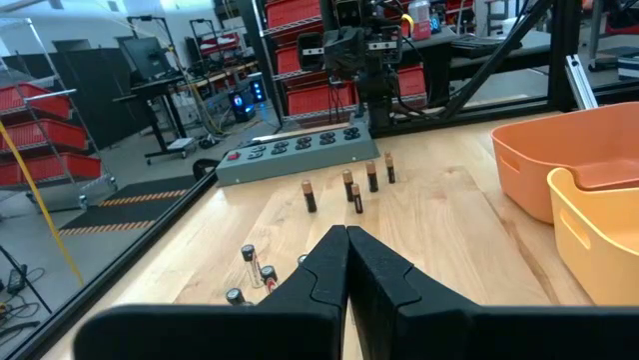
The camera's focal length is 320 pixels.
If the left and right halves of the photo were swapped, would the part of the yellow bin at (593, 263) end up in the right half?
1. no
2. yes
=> 1.
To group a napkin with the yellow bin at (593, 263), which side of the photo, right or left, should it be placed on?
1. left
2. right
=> 2.
